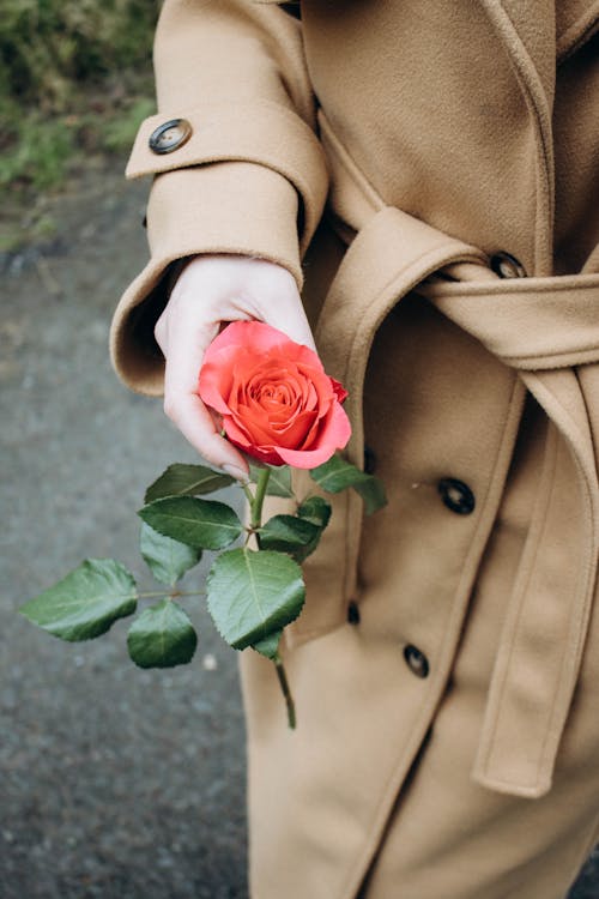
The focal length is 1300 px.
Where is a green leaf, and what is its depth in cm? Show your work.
Position in the image: (84, 601)
Edges: (32, 621), (133, 580)
Span in the image = √((133 - 32)² + (621 - 580)²) = 109 px
Real span ≈ 7.0 cm
Distance from the camera = focal length · real span / span in the image = 1300 · 7.0 / 109 = 83.5 cm
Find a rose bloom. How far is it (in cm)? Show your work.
Position in the image: (273, 396)
Edges: (215, 339), (332, 453)
Span in the image = √((332 - 215)² + (453 - 339)²) = 163 px
Real span ≈ 8.5 cm
Distance from the camera = focal length · real span / span in the image = 1300 · 8.5 / 163 = 67.8 cm
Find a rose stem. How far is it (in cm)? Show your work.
Position in the image: (254, 526)
Edges: (261, 469), (290, 728)
Span in the image = √((290 - 261)² + (728 - 469)²) = 261 px
Real span ≈ 15.4 cm
Distance from the camera = focal length · real span / span in the image = 1300 · 15.4 / 261 = 76.7 cm
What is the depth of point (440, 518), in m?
0.884
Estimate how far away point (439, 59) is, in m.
0.745
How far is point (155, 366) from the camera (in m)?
0.844
